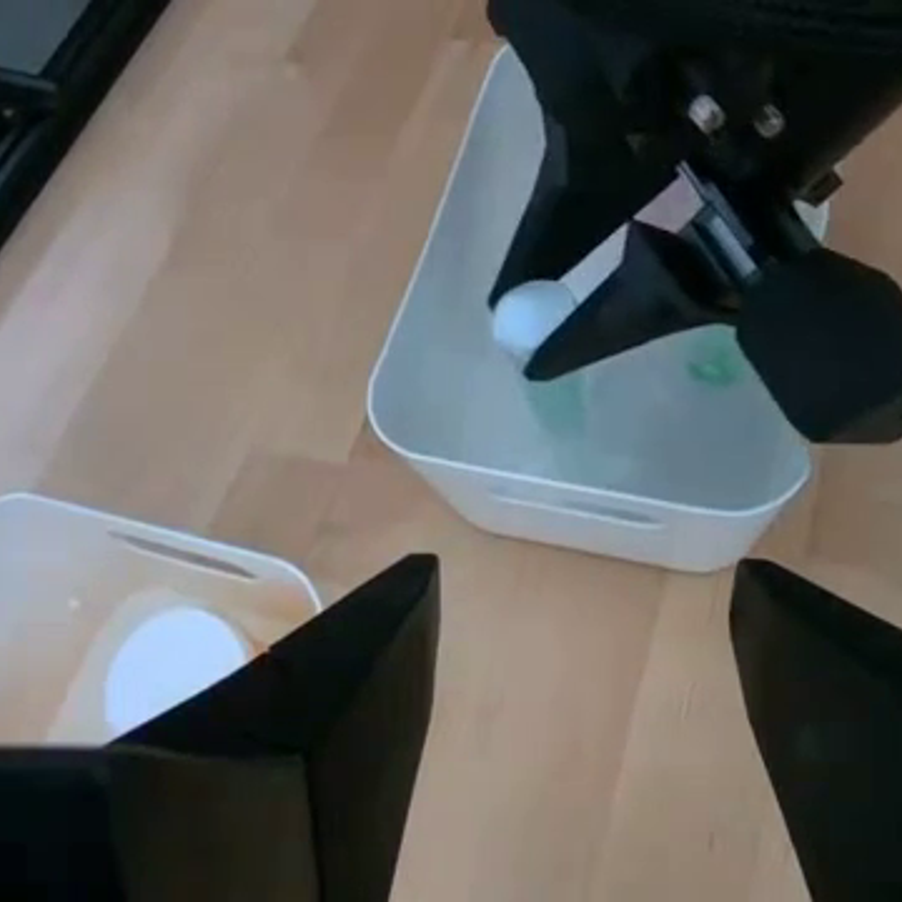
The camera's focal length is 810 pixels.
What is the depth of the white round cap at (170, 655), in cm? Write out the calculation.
Real span ≈ 4.3 cm
Edges: (103, 694), (227, 624)
Span in the image = √((227 − 103)² + (694 − 624)²) = 142 px
Distance = focal length × real span / span in the image = 810 × 4.3 / 142 = 24.5 cm
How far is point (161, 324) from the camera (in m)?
0.402
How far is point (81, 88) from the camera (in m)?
0.472
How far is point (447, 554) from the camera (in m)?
0.326
